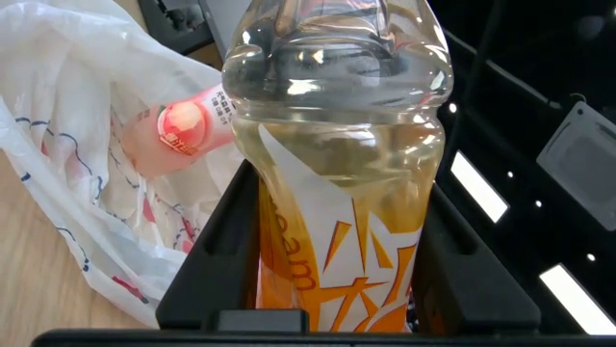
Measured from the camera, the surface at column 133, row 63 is 31.0 cm away.
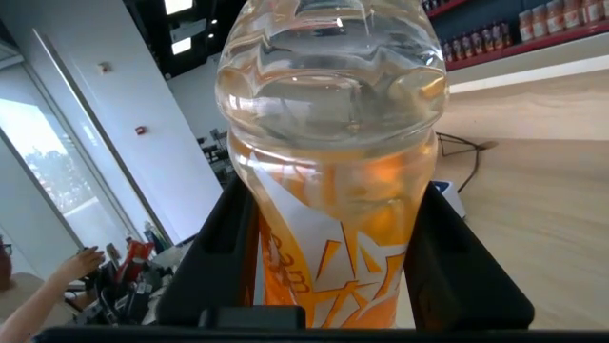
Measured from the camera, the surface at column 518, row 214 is 47.9 cm away.
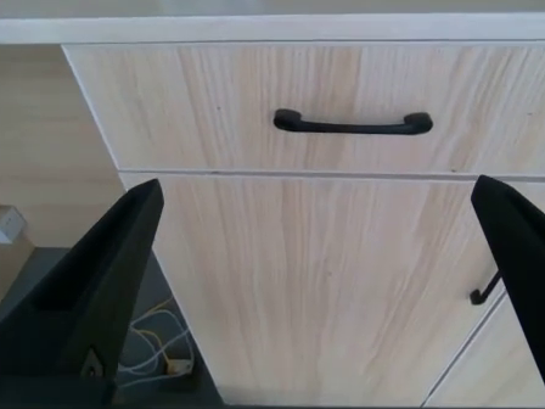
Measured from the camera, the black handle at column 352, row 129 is 31.5 cm away.
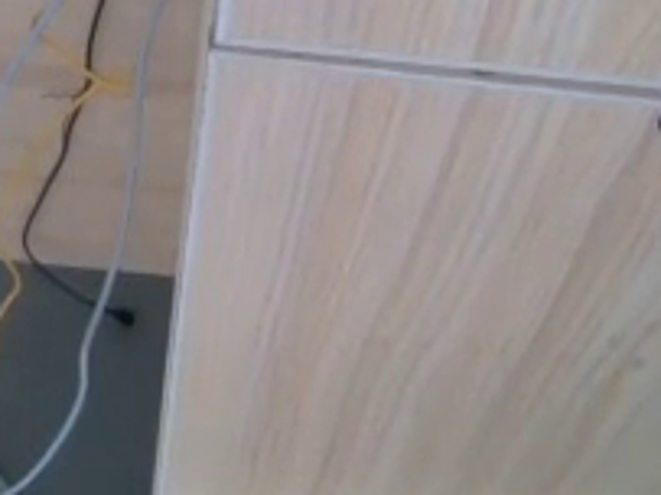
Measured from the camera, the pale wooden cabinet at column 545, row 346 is 53.6 cm away.
